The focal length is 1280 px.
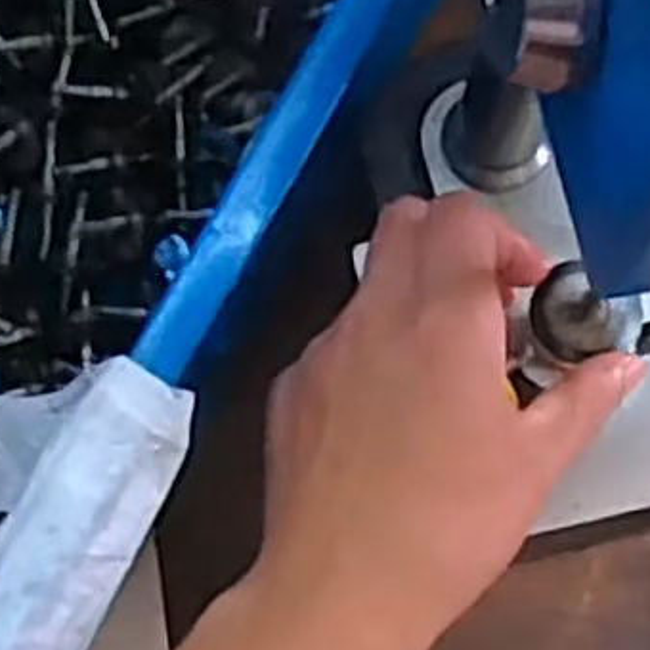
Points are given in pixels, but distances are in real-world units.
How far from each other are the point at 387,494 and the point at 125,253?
17.9 cm

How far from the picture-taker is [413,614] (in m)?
0.33

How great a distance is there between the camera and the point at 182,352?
359 mm

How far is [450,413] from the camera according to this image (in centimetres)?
34.2

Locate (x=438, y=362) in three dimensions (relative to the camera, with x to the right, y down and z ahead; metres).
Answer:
(0.030, 0.010, 0.343)

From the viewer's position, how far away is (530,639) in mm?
458

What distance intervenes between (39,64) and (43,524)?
22.2 centimetres

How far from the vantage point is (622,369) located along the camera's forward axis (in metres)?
0.39

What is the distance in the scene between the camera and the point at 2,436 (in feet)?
1.32

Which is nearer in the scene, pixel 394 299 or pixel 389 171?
pixel 394 299

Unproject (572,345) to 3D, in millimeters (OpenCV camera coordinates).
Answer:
(76, 6, 398)

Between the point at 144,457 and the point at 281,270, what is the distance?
14.6 centimetres

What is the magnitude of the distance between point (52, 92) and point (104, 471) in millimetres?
199

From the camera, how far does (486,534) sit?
1.132 feet

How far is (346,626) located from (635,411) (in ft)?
0.53

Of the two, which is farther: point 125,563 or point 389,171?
point 389,171

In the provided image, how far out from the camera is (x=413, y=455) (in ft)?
1.11

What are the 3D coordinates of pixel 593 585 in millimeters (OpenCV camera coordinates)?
(98, 95, 466)

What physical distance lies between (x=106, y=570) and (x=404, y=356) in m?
0.10

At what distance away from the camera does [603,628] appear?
46.1 cm
